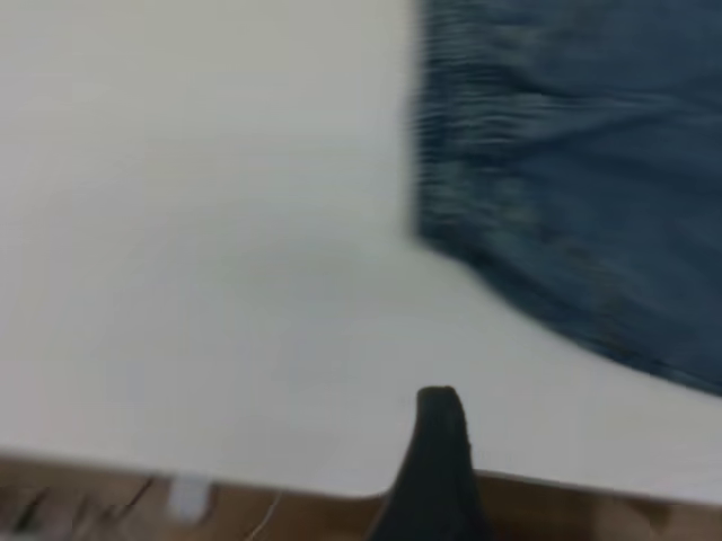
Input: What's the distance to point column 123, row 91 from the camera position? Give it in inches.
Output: 17.8 inches
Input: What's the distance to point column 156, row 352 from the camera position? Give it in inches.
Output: 15.8 inches
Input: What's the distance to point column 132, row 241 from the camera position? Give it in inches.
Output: 16.6 inches
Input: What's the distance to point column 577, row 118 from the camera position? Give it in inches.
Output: 16.6 inches
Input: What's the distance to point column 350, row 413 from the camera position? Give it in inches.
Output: 15.3 inches
